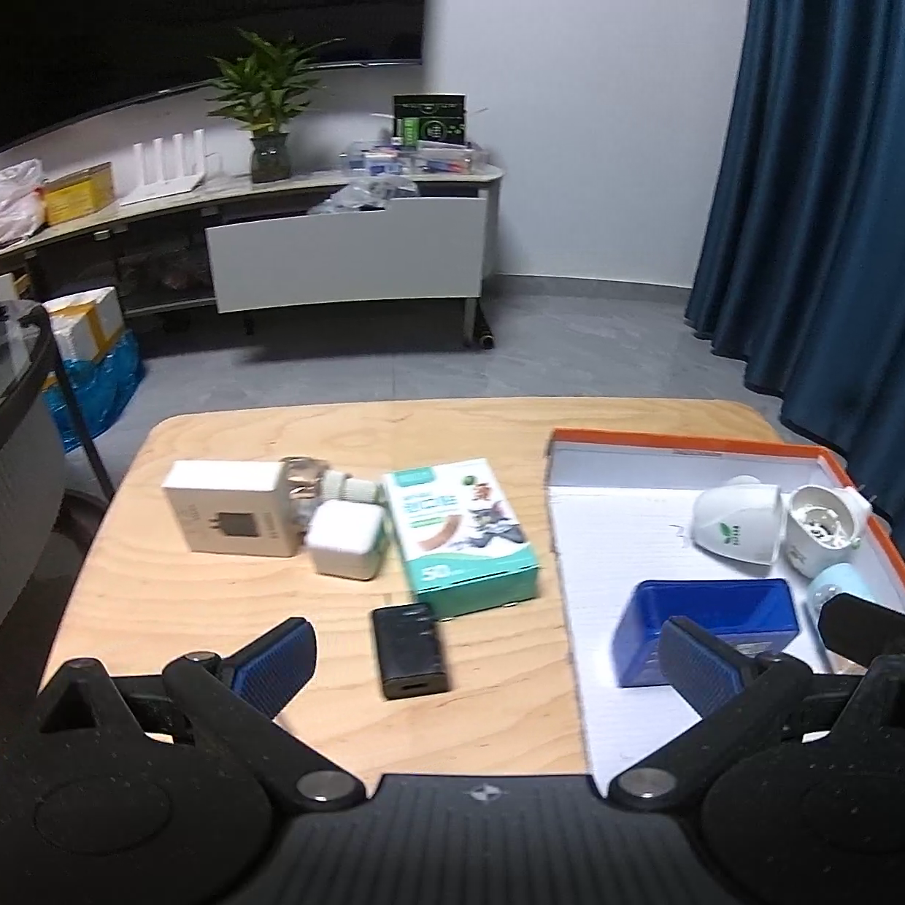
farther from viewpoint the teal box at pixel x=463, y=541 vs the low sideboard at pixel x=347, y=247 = low sideboard
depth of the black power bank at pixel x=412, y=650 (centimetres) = 25.6
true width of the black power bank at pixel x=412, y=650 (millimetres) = 33
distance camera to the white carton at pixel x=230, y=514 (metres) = 0.292
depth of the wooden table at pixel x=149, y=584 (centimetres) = 29.3
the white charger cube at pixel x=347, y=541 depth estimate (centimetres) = 29.8
